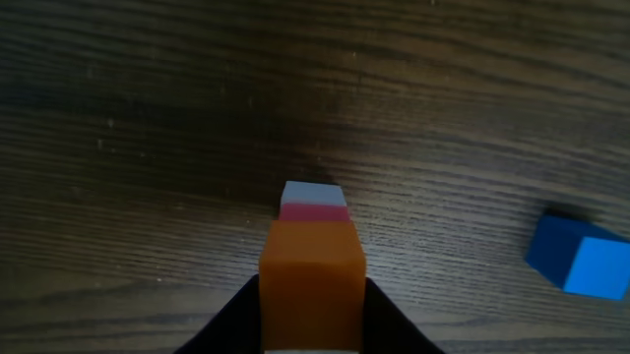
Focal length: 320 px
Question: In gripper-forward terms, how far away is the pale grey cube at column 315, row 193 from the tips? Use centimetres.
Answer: 4.9

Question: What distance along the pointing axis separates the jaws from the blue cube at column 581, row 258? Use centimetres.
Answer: 3.5

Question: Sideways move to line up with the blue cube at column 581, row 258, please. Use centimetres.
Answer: 11.2 to the right

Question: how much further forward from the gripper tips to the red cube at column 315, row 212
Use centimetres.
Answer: 2.6

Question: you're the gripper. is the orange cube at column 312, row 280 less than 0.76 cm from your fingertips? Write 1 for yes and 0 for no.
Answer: 0

